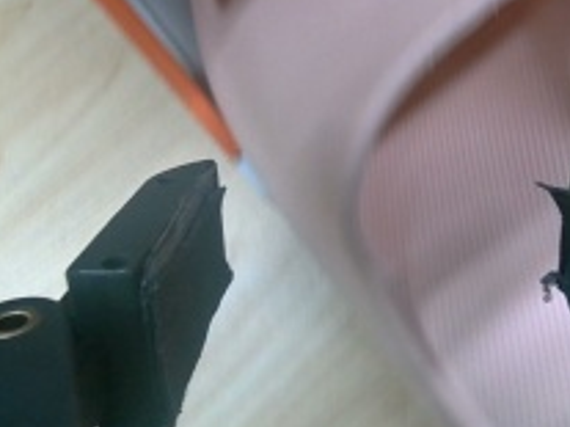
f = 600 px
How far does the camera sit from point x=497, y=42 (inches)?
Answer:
Somewhere near 8.0 in.
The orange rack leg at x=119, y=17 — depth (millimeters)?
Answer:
That's 189 mm.
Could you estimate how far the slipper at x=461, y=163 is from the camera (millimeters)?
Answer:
199 mm from the camera.
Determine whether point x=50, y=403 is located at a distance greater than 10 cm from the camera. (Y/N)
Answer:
N.
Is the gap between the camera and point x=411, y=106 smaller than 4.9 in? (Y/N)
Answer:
N.
